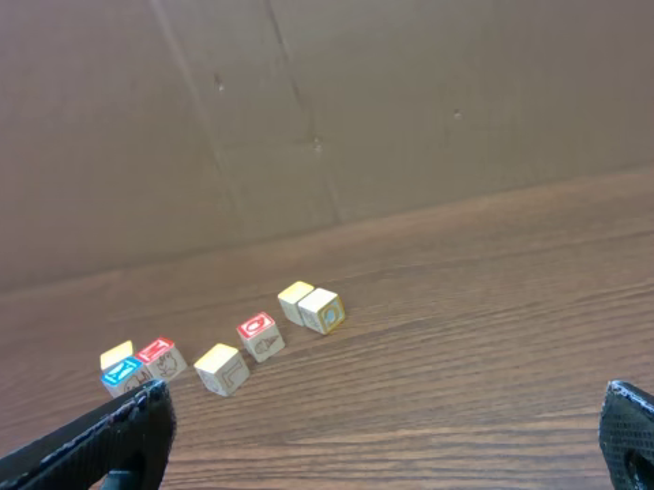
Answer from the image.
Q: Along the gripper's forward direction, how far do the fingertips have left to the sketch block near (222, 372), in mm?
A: 228 millimeters.
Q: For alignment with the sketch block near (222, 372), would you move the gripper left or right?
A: Left.
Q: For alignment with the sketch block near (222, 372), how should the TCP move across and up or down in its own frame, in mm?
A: Left by 142 millimeters; down by 189 millimeters.
